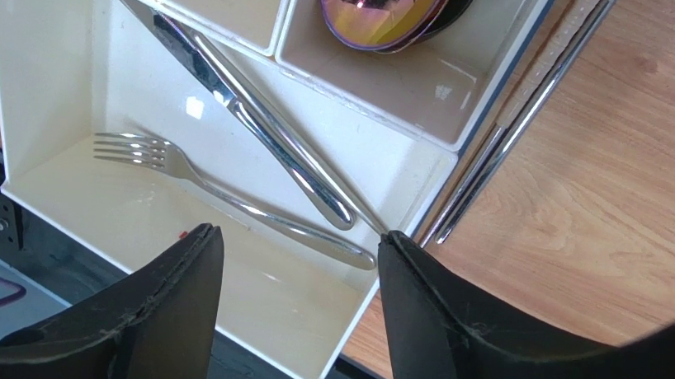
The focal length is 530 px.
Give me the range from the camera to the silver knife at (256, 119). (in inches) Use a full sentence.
Looking through the camera, the silver knife at (256, 119) is about 11.6in away.

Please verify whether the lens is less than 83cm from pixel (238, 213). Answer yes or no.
yes

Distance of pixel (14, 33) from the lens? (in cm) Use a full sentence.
The distance from the camera to pixel (14, 33) is 25.7cm.

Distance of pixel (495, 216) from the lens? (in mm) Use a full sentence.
Looking through the camera, pixel (495, 216) is about 280mm away.

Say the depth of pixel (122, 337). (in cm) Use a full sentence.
Pixel (122, 337) has a depth from the camera of 7.2cm.

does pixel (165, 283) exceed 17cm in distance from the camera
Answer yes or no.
no

